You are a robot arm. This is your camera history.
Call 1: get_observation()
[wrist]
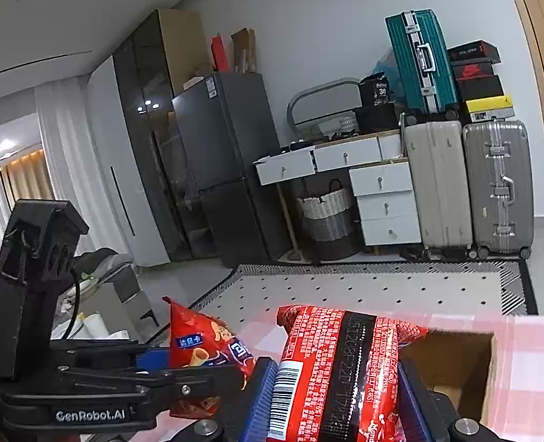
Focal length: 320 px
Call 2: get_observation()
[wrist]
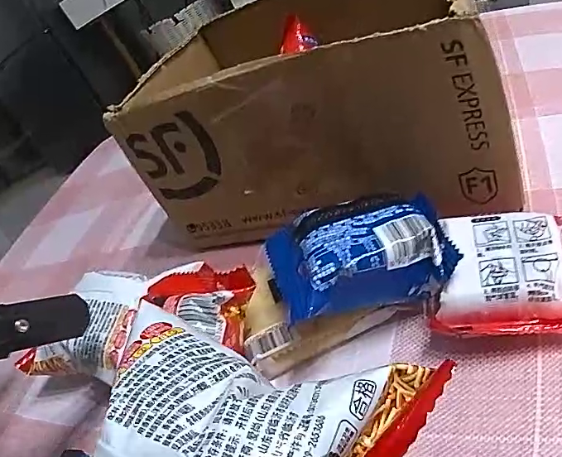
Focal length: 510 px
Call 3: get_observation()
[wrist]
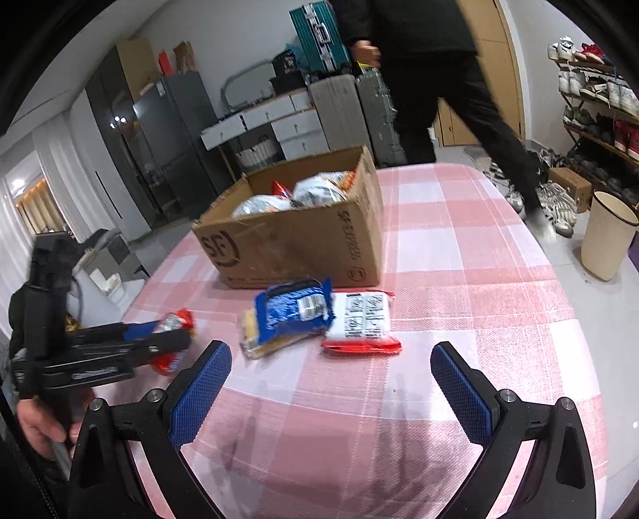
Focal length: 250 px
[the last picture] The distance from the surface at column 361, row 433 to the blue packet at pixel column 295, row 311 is 11 centimeters.
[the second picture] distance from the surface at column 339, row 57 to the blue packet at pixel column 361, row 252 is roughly 8 centimeters
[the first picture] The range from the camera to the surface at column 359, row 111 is 171 centimeters.
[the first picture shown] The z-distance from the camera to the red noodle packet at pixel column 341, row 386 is 9 centimeters.
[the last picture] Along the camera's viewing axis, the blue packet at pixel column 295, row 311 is 20 centimeters out.
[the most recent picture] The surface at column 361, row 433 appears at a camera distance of 16 centimeters.
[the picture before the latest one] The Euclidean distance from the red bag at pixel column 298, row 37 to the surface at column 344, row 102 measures 13 centimeters.
